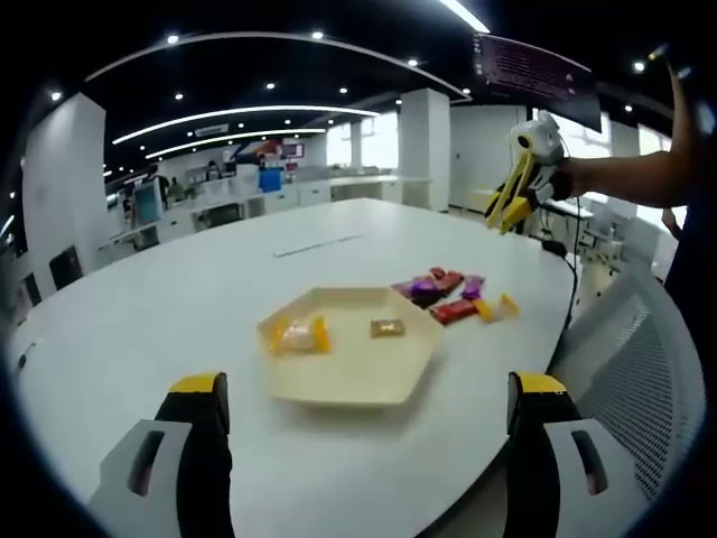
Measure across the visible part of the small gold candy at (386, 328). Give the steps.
Actual span ~ 4.5 cm
Edge pixels: (369, 329), (404, 327)
Apparent span = sqrt((404 - 369)**2 + (329 - 327)**2) = 35 px
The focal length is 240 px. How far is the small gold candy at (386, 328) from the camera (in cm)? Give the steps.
Distance = focal length * actual span / apparent span = 240 * 4.5 / 35 = 30.9 cm
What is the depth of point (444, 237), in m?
0.693
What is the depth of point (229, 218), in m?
2.915
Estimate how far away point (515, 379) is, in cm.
8.4
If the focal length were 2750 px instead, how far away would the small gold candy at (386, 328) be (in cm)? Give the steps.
Distance = focal length * actual span / apparent span = 2750 * 4.5 / 35 = 353.6 cm
